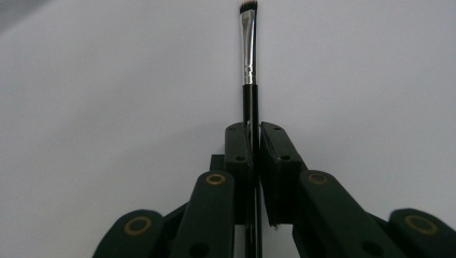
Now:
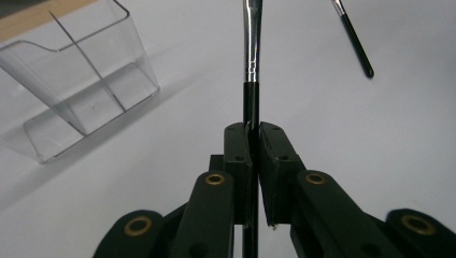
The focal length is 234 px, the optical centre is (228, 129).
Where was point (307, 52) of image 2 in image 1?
out of view
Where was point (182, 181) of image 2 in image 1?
[199, 56]
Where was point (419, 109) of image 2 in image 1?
out of view
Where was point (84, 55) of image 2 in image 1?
out of view
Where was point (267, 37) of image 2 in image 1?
out of view
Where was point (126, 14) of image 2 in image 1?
out of view
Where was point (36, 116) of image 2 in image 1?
out of view
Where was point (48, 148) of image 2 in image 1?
out of view
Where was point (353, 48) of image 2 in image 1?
out of view
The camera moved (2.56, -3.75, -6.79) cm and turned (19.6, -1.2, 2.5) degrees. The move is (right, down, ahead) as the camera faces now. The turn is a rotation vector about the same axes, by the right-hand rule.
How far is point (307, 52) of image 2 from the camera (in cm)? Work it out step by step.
Same point in image 1: out of view, so can't triangulate
Depth ≈ 26.7 cm
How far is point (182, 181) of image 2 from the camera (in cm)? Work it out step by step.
Same point in image 1: (199, 56)
Lens distortion: small
With the camera's turn undone = (199, 56) rotated by (-19.6, 1.2, -2.5) degrees = (204, 139)
Disparity in y = 139 - 181 = -42 px
Pixels from centre = 139 - 129 = 10 px
Depth = (focal length × move down - pixels from centre × move ahead) / disparity = (234 × (-3.75) - 10 × (-6.79)) / (-42) = (-877.5 - (-67.9)) / (-42) = -809.6 / (-42) = 19.3 cm
